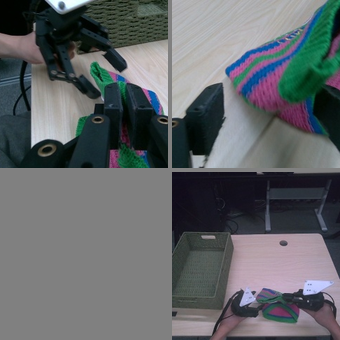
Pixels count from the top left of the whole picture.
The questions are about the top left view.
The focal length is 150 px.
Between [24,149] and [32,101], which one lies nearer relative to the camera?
[32,101]

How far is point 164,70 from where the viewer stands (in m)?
0.304

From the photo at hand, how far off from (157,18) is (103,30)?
0.198 m

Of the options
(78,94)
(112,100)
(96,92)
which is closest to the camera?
(112,100)

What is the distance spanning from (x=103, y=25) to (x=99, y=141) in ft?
1.057

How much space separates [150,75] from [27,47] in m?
0.239

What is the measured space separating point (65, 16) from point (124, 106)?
0.156 m

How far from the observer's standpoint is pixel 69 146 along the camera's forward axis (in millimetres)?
66

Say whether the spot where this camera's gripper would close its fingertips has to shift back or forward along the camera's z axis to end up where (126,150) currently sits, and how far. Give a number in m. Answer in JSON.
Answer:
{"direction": "back", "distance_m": 0.019}

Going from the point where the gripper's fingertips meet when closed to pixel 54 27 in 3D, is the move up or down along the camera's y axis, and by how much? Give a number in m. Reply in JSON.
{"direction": "up", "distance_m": 0.082}

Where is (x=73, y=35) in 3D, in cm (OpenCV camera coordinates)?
(-1.4, -7.1, 22.7)

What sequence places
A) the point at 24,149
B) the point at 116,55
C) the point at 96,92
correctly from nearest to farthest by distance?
the point at 96,92 < the point at 116,55 < the point at 24,149

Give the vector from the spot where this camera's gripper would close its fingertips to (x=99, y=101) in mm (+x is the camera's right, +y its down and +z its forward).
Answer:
(2, 24, 156)

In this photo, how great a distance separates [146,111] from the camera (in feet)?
0.234

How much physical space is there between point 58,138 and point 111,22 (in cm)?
26.3

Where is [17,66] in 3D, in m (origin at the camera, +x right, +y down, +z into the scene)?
(-0.627, -0.170, 1.555)

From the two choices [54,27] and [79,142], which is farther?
[54,27]

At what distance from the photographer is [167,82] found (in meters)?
0.277

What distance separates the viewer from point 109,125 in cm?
6.6

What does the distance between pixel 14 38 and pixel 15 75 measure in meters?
1.230

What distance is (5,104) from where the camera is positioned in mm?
1239

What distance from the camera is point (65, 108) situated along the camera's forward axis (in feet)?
0.867

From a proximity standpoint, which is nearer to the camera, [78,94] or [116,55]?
[116,55]

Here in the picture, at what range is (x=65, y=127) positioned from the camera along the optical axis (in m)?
0.238

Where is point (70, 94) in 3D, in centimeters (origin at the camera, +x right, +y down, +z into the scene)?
(-2.2, 2.0, 28.5)

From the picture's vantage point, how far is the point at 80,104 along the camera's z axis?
0.875 feet

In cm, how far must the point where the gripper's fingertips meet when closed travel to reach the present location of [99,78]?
5.8
